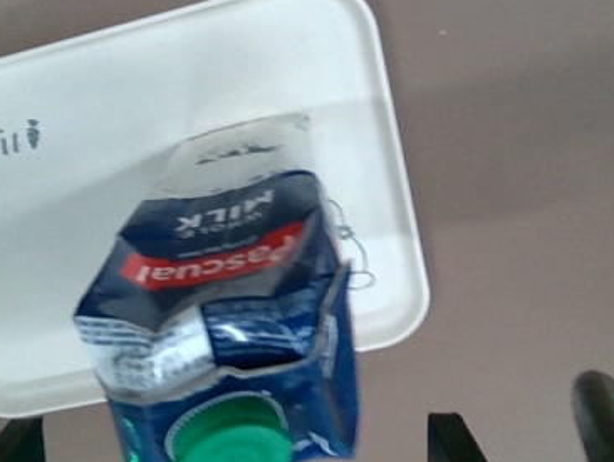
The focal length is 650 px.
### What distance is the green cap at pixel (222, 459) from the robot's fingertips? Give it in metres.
0.01 m

